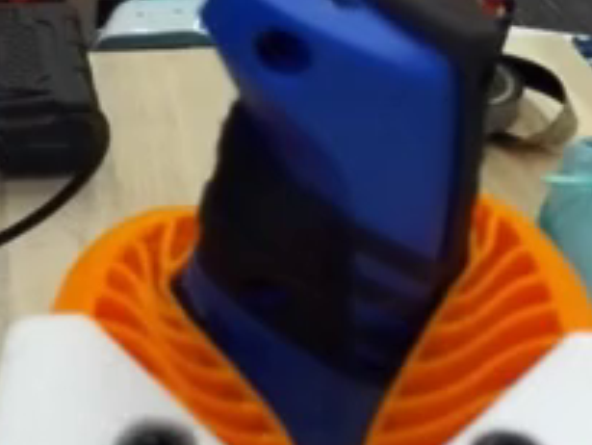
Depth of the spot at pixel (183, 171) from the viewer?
approx. 32.0 in
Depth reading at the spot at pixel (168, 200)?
approx. 30.7 in
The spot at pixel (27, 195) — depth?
approx. 30.1 in
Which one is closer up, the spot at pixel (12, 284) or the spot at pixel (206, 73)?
the spot at pixel (12, 284)
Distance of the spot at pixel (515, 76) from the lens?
approx. 35.0 in
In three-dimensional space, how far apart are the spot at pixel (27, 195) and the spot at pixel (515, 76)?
approx. 16.2 in
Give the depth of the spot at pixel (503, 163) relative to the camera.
approx. 34.4 in
